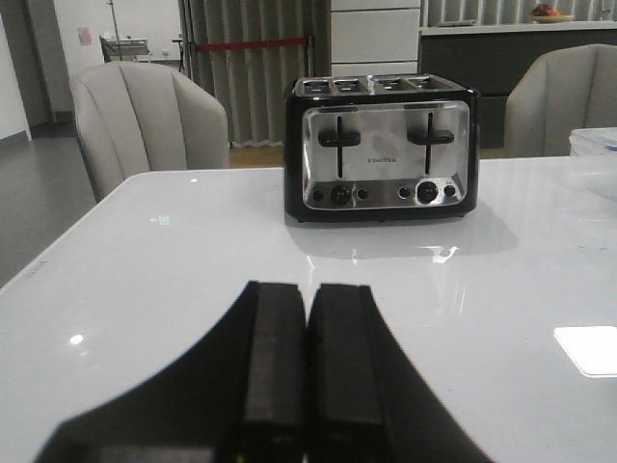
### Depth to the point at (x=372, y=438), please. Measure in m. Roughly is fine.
0.07 m

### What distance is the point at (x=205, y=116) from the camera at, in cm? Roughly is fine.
156 cm

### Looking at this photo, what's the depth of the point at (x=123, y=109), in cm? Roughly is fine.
145 cm

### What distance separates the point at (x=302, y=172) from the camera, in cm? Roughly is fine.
63 cm

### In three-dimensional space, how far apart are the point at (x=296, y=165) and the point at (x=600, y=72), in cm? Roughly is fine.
143 cm

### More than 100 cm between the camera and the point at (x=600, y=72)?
yes

